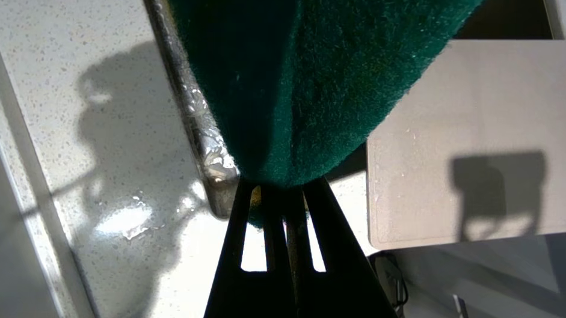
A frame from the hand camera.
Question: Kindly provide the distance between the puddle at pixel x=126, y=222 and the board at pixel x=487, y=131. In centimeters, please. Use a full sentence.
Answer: Taking depth into account, the puddle at pixel x=126, y=222 and the board at pixel x=487, y=131 are 39.8 centimeters apart.

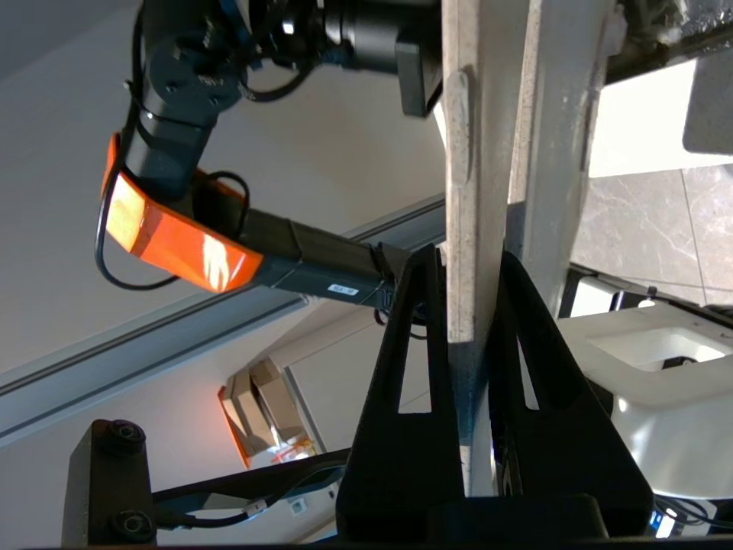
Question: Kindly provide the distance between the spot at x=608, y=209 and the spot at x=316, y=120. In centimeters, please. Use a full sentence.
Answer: Taking depth into account, the spot at x=608, y=209 and the spot at x=316, y=120 are 129.8 centimeters apart.

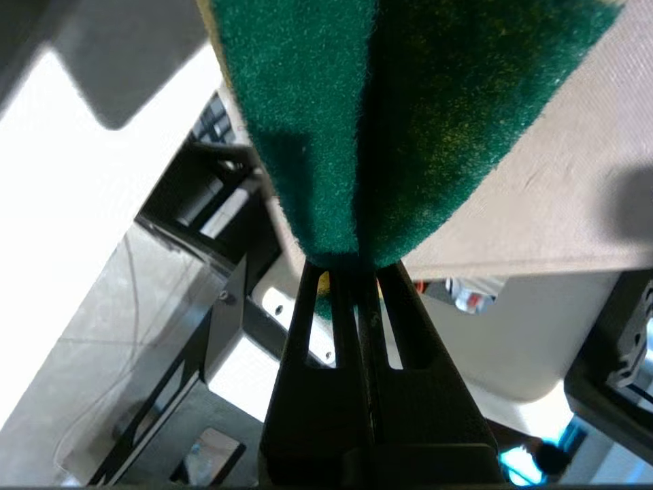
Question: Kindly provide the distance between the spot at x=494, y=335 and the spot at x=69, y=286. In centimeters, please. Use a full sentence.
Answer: Taking depth into account, the spot at x=494, y=335 and the spot at x=69, y=286 are 26.1 centimeters apart.

